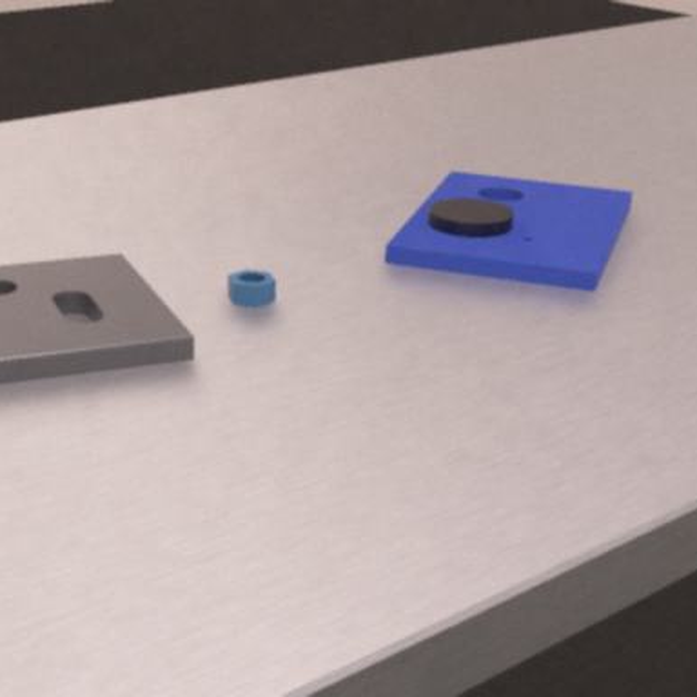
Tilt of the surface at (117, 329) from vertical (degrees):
90
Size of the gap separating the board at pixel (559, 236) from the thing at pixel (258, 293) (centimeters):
7
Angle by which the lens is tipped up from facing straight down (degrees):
67
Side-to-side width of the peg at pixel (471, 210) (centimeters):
4
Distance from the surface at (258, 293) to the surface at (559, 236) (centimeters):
17
